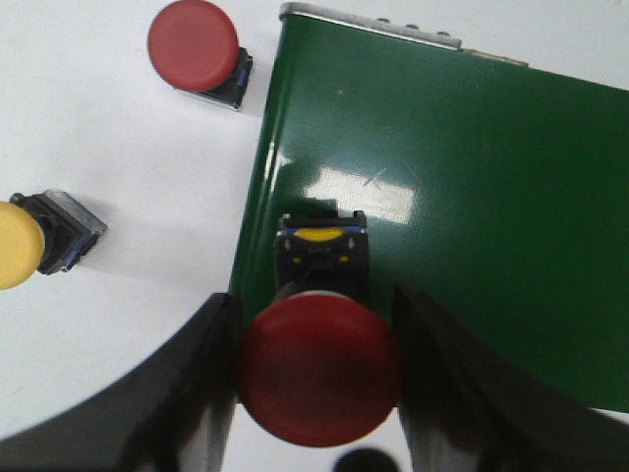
Camera-to-spot at pixel (159, 231) range?
1: 28.4 centimetres
2: 58.1 centimetres
1
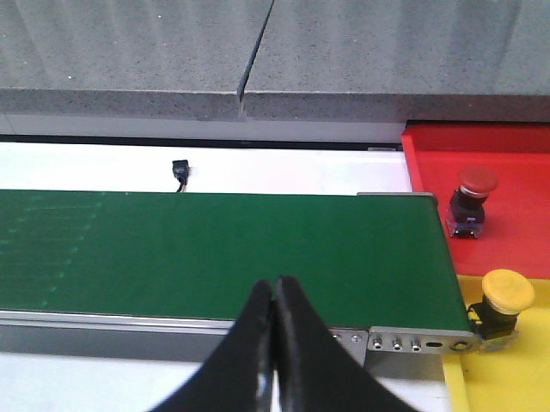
Camera-to-spot at pixel (111, 184) range?
1: 91.4 centimetres
2: 57.6 centimetres
2
